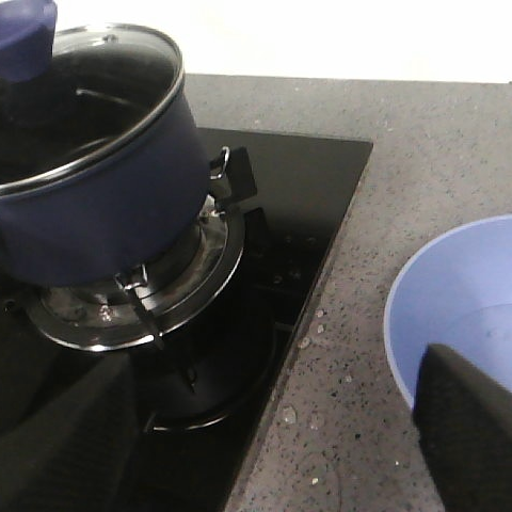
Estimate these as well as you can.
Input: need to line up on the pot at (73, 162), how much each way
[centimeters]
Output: 9.9 centimetres to the left and 1.8 centimetres up.
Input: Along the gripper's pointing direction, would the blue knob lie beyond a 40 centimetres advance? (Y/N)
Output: N.
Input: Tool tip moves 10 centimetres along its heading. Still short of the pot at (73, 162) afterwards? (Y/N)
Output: Y.
